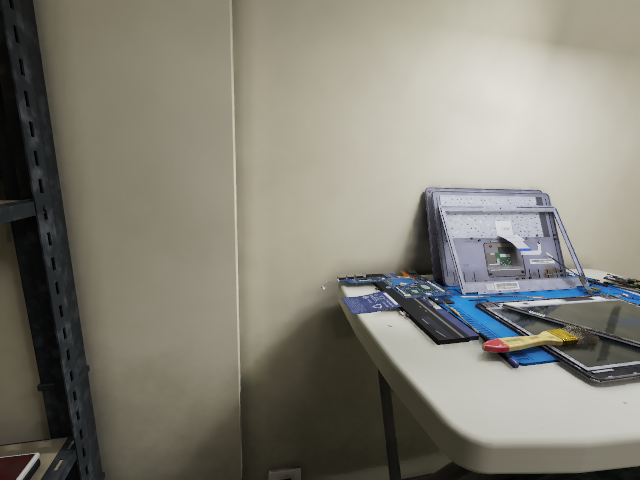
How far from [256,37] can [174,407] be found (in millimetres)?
745

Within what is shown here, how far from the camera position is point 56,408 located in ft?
1.835

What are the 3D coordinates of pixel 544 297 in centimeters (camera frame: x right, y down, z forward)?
(45.0, 11.5, 63.6)

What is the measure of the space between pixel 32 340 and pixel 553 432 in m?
0.738

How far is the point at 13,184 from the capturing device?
46.9 centimetres

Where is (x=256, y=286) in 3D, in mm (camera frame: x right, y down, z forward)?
(-138, 101, 691)

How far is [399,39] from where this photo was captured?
636mm

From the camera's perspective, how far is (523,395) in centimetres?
36.1

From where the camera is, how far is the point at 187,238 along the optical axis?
58.6 cm

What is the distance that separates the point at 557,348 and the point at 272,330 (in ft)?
1.720

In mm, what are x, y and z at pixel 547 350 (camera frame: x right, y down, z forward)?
(314, 153, 439)

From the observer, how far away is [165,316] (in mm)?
610

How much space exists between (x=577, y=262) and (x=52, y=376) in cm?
105.8

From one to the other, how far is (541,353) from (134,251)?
0.667m

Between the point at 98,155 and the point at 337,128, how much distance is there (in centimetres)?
43.0

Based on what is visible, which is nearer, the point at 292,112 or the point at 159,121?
the point at 159,121

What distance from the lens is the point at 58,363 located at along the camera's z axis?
52.1 cm

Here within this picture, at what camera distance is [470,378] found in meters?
0.386

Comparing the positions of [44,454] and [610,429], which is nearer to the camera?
[610,429]

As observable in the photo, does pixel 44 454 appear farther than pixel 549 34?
No

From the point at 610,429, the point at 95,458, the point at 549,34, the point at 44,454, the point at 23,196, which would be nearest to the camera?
the point at 610,429

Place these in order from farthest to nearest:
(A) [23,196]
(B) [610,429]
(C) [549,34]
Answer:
(C) [549,34] → (A) [23,196] → (B) [610,429]

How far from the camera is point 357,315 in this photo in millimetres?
544
